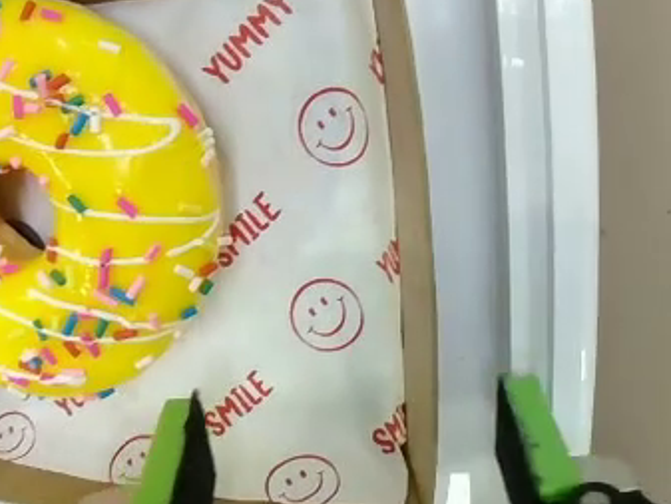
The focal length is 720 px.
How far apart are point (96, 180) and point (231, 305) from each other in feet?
0.18

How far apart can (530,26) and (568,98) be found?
0.02m

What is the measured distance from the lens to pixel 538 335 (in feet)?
0.51

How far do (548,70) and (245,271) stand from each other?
0.282ft

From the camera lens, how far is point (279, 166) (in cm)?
16.8

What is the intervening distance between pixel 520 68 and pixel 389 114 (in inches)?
1.28

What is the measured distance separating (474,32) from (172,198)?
73mm

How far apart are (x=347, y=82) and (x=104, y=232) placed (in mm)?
63

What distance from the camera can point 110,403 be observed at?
0.626 feet

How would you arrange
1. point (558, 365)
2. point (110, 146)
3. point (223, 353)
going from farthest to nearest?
point (223, 353), point (558, 365), point (110, 146)

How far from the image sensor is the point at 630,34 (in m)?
0.15

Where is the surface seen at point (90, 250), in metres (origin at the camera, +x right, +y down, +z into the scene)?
(-0.050, 0.000, 0.141)

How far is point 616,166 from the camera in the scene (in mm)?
163

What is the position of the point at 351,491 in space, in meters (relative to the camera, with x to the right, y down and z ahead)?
(0.004, 0.065, 0.189)

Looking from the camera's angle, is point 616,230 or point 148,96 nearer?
point 148,96

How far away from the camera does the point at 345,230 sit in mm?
170

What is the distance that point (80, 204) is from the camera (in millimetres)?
138

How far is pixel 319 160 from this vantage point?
0.546ft

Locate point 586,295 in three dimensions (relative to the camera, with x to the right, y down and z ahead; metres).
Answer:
(0.055, 0.010, 0.151)

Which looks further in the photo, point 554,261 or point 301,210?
point 301,210

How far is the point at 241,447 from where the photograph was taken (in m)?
0.19

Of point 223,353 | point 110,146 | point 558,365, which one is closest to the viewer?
point 110,146

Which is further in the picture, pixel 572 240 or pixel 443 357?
pixel 443 357
